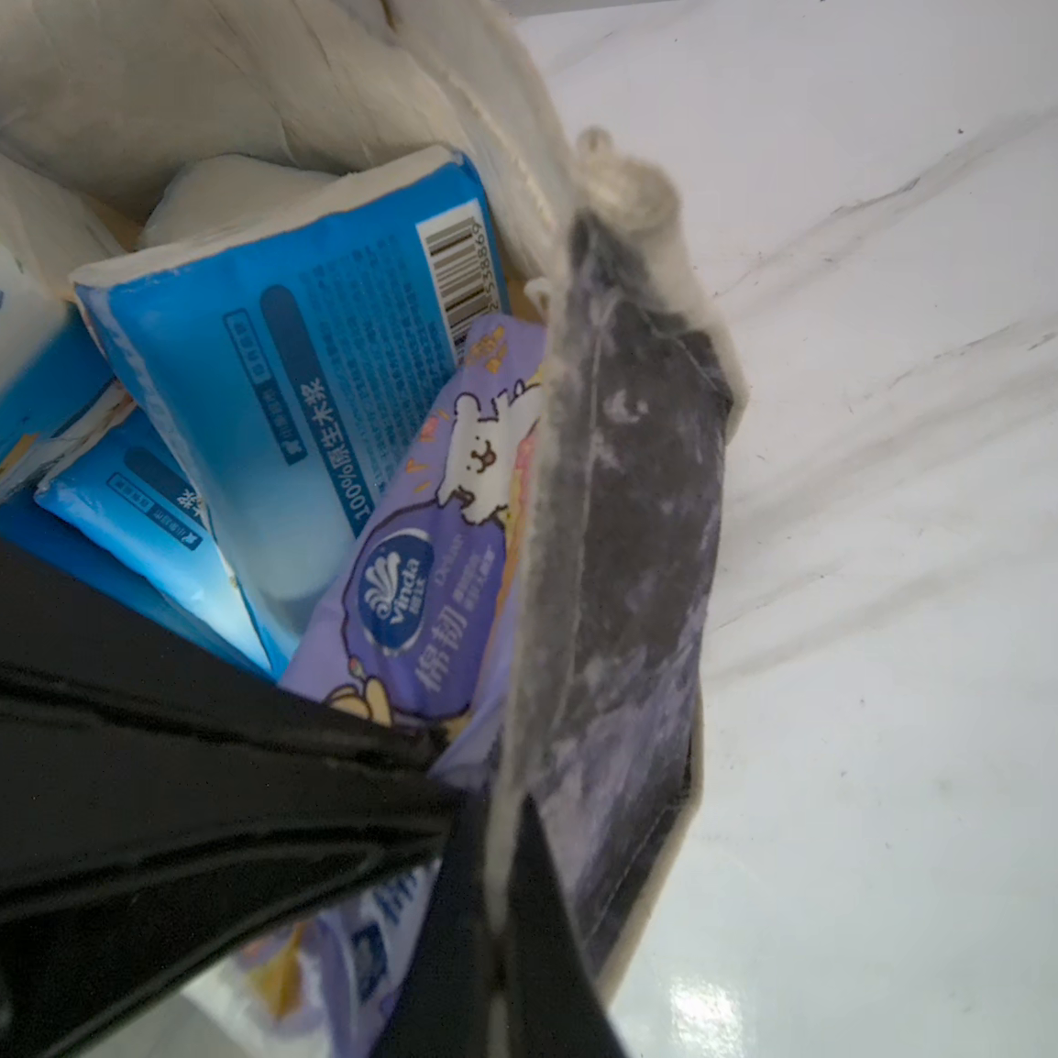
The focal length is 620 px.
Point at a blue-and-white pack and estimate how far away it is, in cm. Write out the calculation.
Pixel: (283, 334)
Edge pixels: (180, 463), (506, 298)
Size in the image = sqrt((506 - 180)**2 + (463 - 298)**2) = 365 px
True size ~ 8.9 cm
Depth = focal length * true size / size in the image = 620 * 8.9 / 365 = 15.1 cm
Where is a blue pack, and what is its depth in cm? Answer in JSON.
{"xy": [124, 494], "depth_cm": 20.0}
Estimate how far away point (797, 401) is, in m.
0.346
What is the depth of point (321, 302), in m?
0.142
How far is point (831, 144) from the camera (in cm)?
37.0
